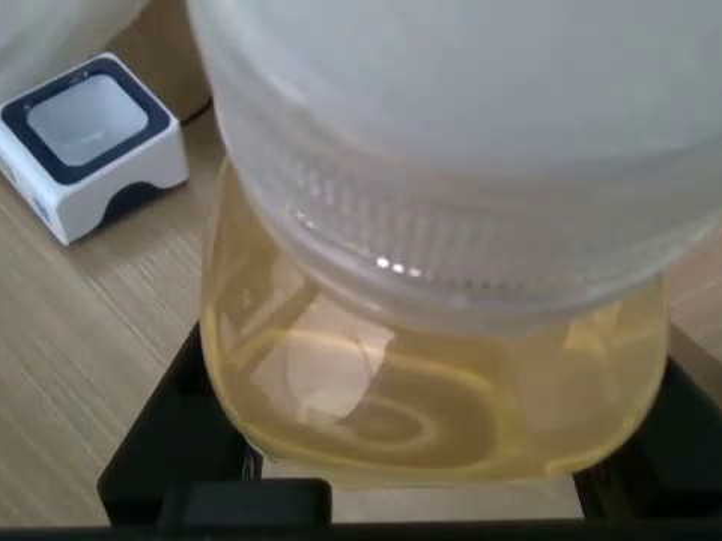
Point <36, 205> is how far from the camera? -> Around 0.336 m.
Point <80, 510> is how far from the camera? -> Around 0.281 m.
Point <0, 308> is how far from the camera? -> Around 0.320 m.
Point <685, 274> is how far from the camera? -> Around 0.379 m.
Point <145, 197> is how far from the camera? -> Around 0.376 m.
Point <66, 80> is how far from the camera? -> Around 0.348 m.
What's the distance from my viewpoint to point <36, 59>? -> Close to 0.384 m.
